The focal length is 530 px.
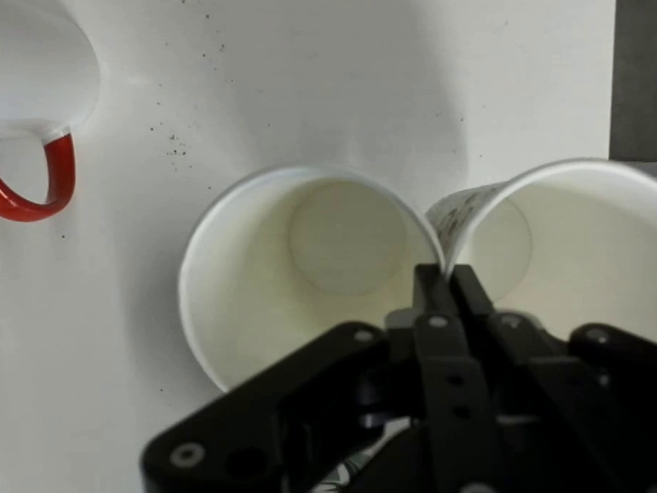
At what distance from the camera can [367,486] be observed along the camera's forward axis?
8.1 cm

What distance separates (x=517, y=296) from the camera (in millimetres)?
247

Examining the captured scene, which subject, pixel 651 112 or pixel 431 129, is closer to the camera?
pixel 431 129

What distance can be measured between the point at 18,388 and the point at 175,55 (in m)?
0.249

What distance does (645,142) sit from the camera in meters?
1.071

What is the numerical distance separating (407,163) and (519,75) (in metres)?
0.080

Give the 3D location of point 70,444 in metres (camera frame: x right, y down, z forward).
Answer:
(-0.180, 0.138, 0.373)

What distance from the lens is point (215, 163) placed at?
327 mm

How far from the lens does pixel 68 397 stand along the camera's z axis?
14.45 inches

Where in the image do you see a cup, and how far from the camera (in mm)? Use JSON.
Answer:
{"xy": [319, 261], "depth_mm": 268}

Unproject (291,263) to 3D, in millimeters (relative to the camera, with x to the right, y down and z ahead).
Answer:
(-18, 8, 267)

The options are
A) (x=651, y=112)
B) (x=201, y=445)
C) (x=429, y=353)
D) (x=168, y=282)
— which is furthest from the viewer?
(x=651, y=112)

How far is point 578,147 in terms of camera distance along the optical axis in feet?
0.998

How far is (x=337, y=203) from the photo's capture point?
0.859ft

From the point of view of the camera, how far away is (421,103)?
12.14 inches

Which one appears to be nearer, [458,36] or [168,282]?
[458,36]

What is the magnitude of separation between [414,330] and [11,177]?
0.314 m

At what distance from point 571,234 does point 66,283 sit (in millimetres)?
306
